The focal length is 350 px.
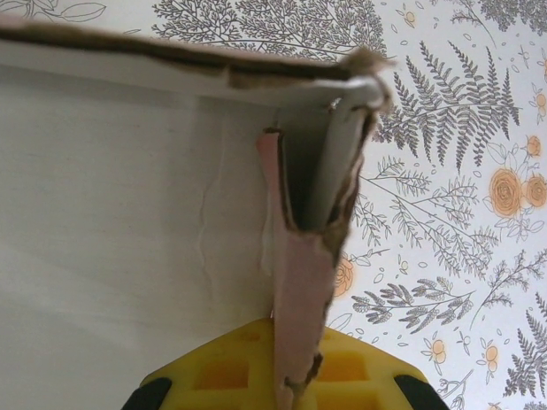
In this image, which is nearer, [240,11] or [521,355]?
[240,11]

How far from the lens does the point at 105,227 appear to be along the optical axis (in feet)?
0.45

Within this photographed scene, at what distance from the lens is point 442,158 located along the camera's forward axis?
0.838ft

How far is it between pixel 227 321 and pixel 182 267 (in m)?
0.03

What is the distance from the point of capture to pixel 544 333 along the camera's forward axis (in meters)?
0.29

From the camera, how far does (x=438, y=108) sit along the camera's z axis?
0.842 ft

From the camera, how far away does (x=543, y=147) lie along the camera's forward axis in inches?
11.93

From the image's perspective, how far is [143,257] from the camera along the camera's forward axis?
0.14 meters

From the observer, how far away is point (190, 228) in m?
0.14

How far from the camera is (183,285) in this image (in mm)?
146

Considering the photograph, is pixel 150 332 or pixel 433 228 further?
pixel 433 228

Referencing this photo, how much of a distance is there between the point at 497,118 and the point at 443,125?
0.06m

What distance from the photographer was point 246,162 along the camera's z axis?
142 mm

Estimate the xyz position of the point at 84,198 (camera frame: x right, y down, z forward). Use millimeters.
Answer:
(-74, -2, 136)

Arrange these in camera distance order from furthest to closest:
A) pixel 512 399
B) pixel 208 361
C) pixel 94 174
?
pixel 512 399, pixel 94 174, pixel 208 361

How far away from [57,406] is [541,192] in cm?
37.6

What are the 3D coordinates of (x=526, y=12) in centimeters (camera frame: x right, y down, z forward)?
(22.5, -17.1, 30.3)

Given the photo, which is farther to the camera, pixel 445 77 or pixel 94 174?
pixel 445 77

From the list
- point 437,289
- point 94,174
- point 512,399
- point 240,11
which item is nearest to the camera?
point 94,174

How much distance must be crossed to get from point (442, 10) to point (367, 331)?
24.6 cm

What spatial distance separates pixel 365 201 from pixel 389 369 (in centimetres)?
17.0

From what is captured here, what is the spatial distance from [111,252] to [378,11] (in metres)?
0.23

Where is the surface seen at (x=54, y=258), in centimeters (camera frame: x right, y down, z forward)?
(-8.8, 2.1, 13.8)
